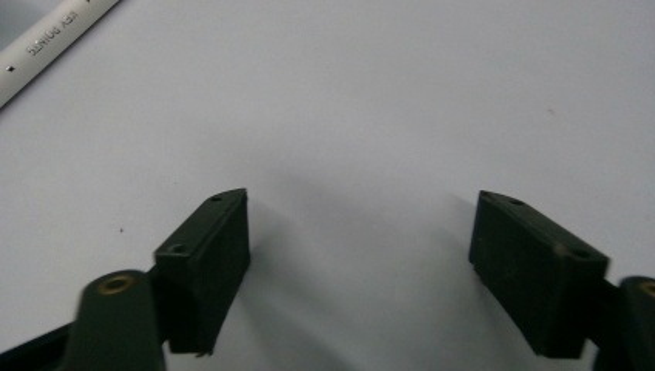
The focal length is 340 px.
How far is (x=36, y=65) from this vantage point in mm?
140

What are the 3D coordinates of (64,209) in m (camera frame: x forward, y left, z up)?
(0.113, 0.089, -0.008)

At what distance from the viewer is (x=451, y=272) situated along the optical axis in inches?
4.03

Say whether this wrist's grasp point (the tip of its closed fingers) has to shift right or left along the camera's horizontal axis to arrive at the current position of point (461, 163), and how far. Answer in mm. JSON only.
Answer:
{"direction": "right", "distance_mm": 40}

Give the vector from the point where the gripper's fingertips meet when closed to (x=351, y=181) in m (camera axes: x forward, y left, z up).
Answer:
(0.006, 0.000, 0.008)

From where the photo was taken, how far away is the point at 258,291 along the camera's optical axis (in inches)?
3.91

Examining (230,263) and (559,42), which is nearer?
(230,263)

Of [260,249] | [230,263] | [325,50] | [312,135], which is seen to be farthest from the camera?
[325,50]

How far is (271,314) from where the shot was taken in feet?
0.316

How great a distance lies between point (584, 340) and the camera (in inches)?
2.36

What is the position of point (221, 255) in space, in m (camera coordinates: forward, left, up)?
(0.072, 0.022, -0.015)

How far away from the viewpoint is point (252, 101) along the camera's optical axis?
0.137 meters

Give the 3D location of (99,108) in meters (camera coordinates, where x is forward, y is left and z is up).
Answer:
(0.135, 0.092, 0.031)

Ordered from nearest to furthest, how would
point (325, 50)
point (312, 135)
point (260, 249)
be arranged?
point (260, 249)
point (312, 135)
point (325, 50)

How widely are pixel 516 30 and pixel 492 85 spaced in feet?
0.139

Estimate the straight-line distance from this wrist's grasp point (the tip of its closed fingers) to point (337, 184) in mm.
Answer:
10

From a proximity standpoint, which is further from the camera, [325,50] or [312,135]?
[325,50]

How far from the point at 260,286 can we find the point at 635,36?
0.200 m

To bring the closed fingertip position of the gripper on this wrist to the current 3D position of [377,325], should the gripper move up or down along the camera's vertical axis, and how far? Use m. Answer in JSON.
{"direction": "down", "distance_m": 0.033}

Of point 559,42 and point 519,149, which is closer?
point 519,149

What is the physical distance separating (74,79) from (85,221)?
0.236 feet

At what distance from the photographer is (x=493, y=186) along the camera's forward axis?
11.7cm

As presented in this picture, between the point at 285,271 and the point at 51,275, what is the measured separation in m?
0.071

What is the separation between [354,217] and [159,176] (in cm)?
7.0

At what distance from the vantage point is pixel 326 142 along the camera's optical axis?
0.126 m

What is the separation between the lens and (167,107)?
0.443ft

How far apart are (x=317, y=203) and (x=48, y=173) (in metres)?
0.097
